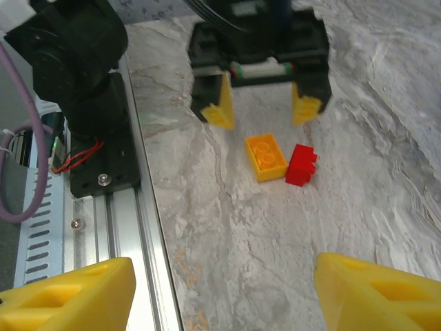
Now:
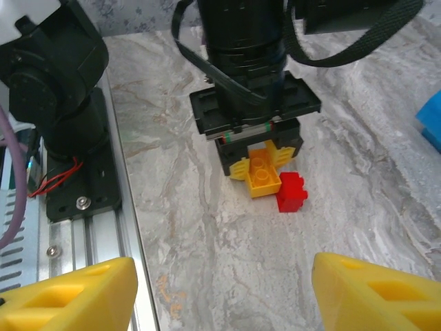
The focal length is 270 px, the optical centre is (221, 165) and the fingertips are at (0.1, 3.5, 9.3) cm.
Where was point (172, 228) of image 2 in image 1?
[189, 205]
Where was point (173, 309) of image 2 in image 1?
[189, 280]
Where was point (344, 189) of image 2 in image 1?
[363, 170]
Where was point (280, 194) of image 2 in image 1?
[292, 172]
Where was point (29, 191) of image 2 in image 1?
[55, 168]
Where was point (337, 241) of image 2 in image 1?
[355, 220]
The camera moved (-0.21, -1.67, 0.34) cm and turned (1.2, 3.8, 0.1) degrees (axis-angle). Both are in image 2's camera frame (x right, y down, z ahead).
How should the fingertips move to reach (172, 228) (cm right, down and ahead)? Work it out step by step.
Same point in image 1: (189, 205)
Lens distortion: small
Corrected for the turn = (189, 205) rotated by (-1.2, -3.8, -0.1) degrees = (171, 211)
Disparity in y = 211 - 228 = -17 px
Pixels from centre = 211 - 165 = 46 px
Depth = (focal length × move down - pixels from centre × move ahead) / disparity = (270 × (-1.67) - 46 × 0.34) / (-17) = (-450.9 - 15.64) / (-17) = -466.54 / (-17) = 27.4 cm
Right of the camera = (x - centre x) × depth / focal length = (172 - 221) × 27.4 / 270 = -5.0 cm
Down from the camera = (y - centre y) × depth / focal length = (228 - 165) × 27.4 / 270 = 6.4 cm
From the fingertips = (right, down, depth) - fingertips = (-5.0, 6.4, 27.4) - (0.1, 3.5, 9.3) = (-5.1, 2.9, 18.1) cm
Between the fingers? no
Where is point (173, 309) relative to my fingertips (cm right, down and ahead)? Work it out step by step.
Same point in image 1: (189, 280)
Lens distortion: small
Corrected for the turn = (189, 280) rotated by (-1.2, -3.8, -0.1) degrees = (170, 288)
Disparity in y = 288 - 309 = -21 px
Pixels from centre = 288 - 165 = 123 px
Depth = (focal length × move down - pixels from centre × move ahead) / disparity = (270 × (-1.67) - 123 × 0.34) / (-21) = (-450.9 - 41.82) / (-21) = -492.72 / (-21) = 23.5 cm
Right of the camera ≈ -4.2 cm
Down from the camera ≈ 12.7 cm
From the fingertips = (right, down, depth) - fingertips = (-4.2, 12.7, 23.5) - (0.1, 3.5, 9.3) = (-4.3, 9.2, 14.2) cm
Between the fingers? no
